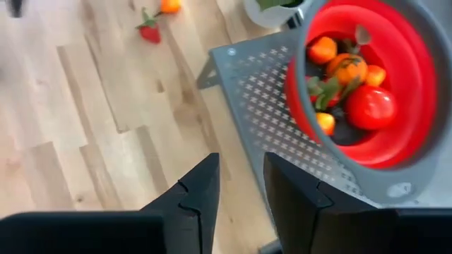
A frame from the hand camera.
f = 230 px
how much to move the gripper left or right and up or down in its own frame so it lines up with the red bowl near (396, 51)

Right: 197 millimeters, up: 43 millimeters

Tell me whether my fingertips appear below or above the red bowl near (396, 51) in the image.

Below

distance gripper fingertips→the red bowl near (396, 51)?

About 281 millimeters

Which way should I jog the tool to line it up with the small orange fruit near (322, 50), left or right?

Right

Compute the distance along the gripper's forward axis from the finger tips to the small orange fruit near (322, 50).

About 185 millimeters

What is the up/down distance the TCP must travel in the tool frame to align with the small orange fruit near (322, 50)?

Up: 44 millimeters

